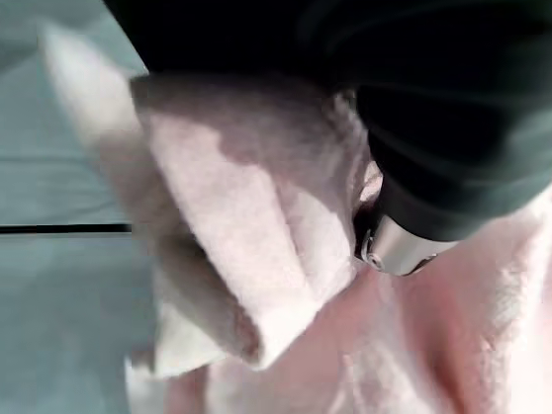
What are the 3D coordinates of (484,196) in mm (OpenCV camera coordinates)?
(41, -2, 59)

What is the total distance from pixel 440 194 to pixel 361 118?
0.092ft

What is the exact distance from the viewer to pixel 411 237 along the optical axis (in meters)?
0.081

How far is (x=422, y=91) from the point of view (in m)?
0.052

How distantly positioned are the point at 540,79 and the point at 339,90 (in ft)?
0.169

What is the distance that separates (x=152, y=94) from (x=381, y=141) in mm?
60

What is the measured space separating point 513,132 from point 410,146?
1.7 centimetres

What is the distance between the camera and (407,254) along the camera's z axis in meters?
0.083

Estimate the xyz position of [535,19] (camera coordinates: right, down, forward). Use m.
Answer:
(0.032, -0.023, 0.038)

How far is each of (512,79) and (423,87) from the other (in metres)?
0.013

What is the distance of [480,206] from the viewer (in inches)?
2.42

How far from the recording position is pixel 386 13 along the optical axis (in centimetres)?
5.0

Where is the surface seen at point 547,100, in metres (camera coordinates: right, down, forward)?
(0.037, -0.015, 0.041)

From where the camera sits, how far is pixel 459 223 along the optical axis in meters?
0.071

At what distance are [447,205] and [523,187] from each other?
0.53 inches

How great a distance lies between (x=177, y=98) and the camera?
3.38 inches

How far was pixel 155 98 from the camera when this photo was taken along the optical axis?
86mm

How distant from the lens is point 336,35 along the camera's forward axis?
6.2 centimetres
